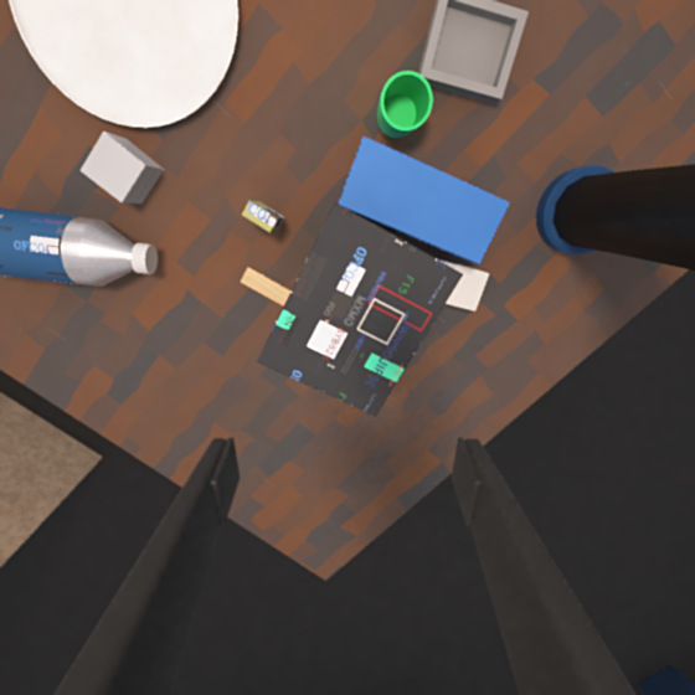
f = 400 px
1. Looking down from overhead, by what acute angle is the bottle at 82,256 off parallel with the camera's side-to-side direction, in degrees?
7°.
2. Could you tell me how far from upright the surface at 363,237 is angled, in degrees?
90°.
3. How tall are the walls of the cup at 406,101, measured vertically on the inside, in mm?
51 mm.
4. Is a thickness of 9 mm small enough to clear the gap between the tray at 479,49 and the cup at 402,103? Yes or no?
Yes.
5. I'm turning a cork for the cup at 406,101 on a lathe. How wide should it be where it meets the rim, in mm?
41 mm.
